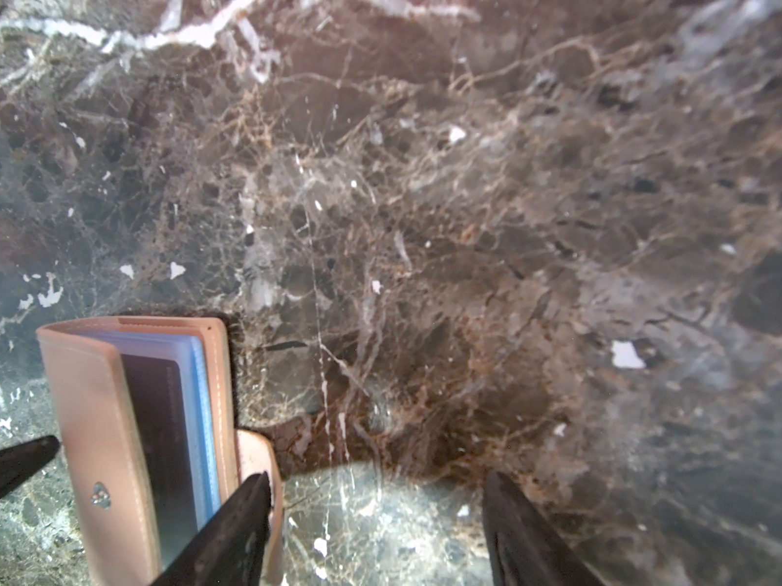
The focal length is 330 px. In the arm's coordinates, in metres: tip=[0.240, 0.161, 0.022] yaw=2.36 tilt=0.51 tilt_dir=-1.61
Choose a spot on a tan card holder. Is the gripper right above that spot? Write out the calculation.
Tan card holder: pixel (98, 460)
Where the gripper would land: (389, 464)
Error right in the picture ≈ -0.098 m
Error up in the picture ≈ -0.005 m
Picture right, in the arm's axes = (cos(yaw), sin(yaw)) = (cos(2.36), sin(2.36)) = (-0.710, 0.704)
Picture up, in the arm's axes = (-sin(yaw), cos(yaw)) = (-0.704, -0.710)
Move = error right × picture right + error up × picture up = -0.098 × (-0.710, 0.704) + (-0.005) × (-0.704, -0.710) = (0.073, -0.065) m
Goal = tip + move = (0.240, 0.161) + (0.073, -0.065) = (0.313, 0.096) m
Distance to move = √(0.073² + (-0.065)²) = 0.098 m
Lined up (within 0.02 m)? 0.098 ≥ 0.02, so no
